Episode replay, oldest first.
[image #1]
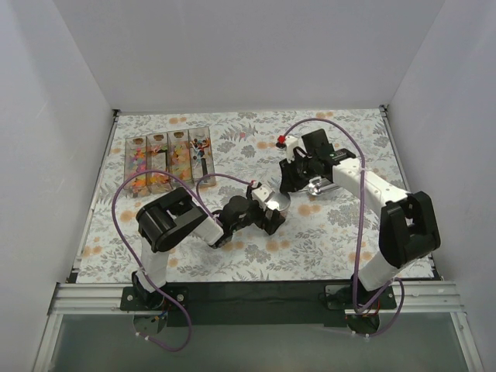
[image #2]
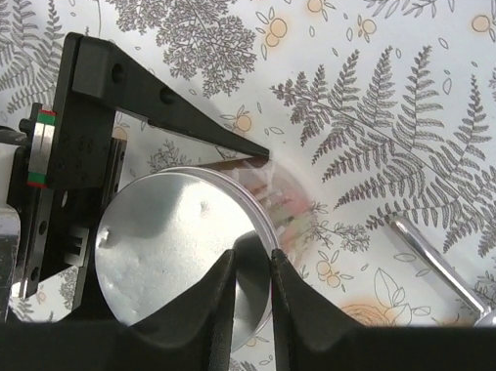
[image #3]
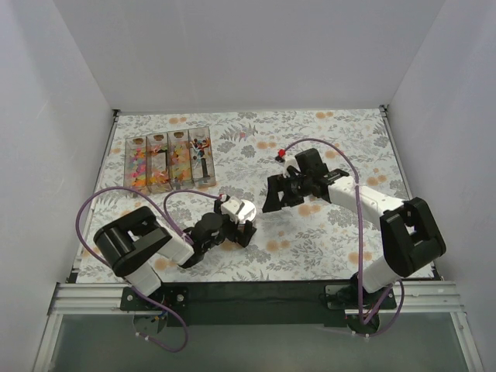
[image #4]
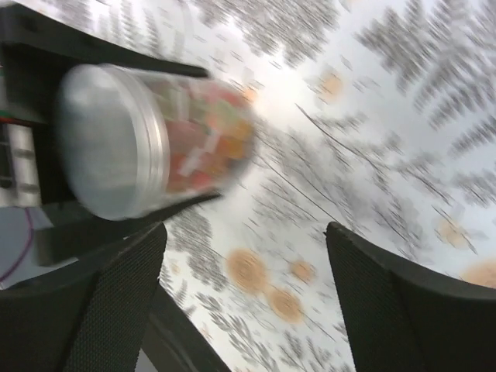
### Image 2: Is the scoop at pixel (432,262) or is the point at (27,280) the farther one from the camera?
The scoop at pixel (432,262)

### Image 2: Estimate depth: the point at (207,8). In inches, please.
9.7 inches

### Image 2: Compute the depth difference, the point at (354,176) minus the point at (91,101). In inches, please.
2.5 inches

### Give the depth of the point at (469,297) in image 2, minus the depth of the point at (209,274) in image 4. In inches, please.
-3.5 inches

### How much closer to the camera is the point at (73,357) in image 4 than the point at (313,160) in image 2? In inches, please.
6.3 inches

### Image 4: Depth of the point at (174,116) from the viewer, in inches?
6.2 inches

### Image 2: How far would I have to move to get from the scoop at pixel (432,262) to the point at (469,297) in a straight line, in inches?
1.0 inches

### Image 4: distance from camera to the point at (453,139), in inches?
6.2 inches

